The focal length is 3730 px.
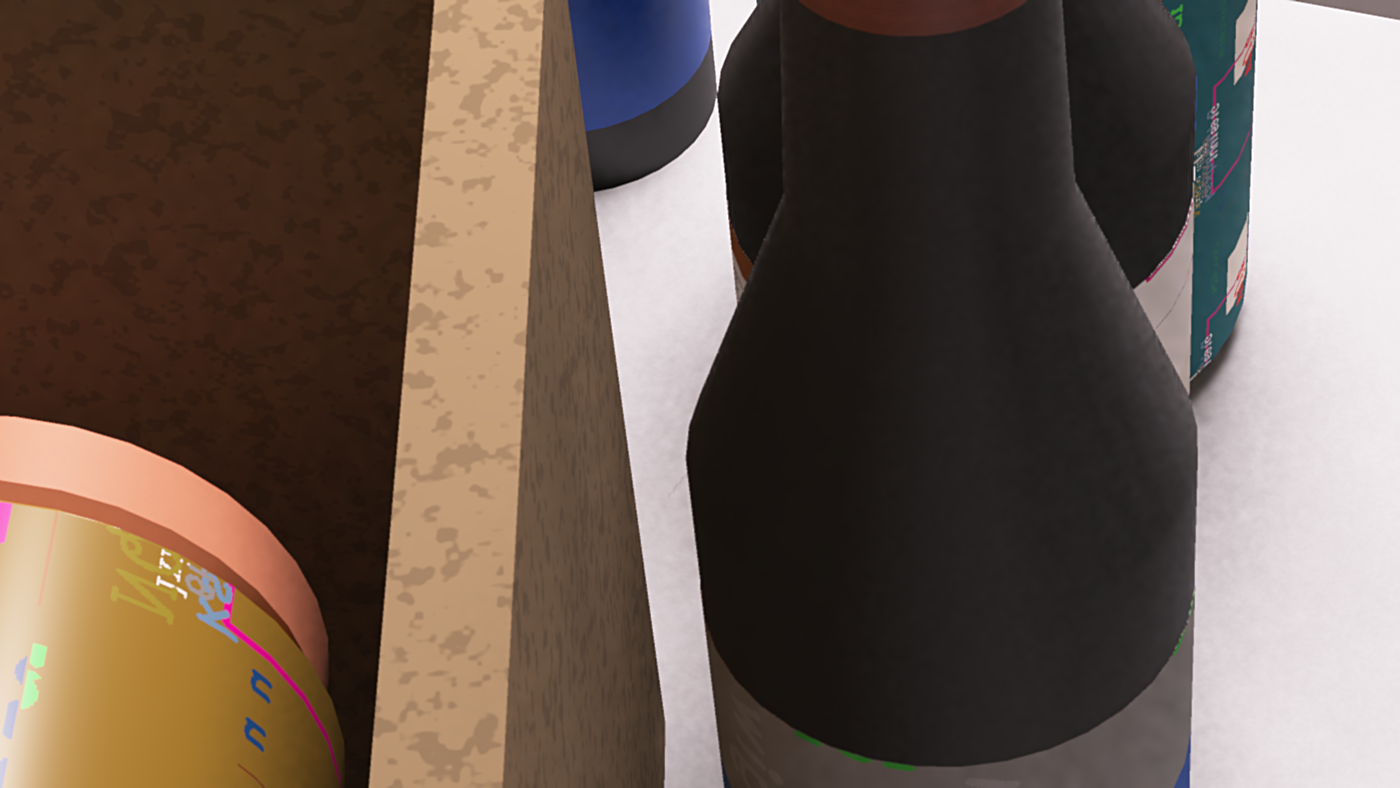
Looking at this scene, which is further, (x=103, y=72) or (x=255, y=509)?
(x=255, y=509)

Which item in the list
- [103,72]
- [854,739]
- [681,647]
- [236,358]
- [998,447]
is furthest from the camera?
[681,647]

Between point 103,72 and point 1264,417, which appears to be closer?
point 103,72

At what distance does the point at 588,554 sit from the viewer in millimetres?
471

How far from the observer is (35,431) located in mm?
456

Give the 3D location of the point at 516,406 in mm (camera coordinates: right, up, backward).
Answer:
(-20, -1, -402)

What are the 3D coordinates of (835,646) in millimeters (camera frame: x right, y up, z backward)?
(15, -29, -422)

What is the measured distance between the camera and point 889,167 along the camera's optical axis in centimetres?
38.5

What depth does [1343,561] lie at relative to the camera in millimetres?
600

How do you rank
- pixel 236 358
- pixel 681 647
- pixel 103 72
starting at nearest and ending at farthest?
pixel 103 72, pixel 236 358, pixel 681 647

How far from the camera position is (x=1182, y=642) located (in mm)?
445

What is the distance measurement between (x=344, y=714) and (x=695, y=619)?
6.6cm

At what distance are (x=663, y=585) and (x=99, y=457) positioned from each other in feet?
0.548

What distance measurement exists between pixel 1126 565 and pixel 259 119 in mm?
131

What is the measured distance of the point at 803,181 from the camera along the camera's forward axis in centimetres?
39.6

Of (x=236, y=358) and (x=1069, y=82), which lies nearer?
(x=1069, y=82)

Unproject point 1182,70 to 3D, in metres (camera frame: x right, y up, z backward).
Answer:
(0.064, 0.043, -0.497)

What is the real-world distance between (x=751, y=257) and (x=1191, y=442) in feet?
0.308

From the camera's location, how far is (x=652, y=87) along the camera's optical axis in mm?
662

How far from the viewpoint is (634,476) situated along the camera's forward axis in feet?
2.050

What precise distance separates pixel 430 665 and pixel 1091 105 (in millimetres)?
144

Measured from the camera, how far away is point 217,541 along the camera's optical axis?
460mm

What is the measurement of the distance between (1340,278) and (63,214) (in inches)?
9.76
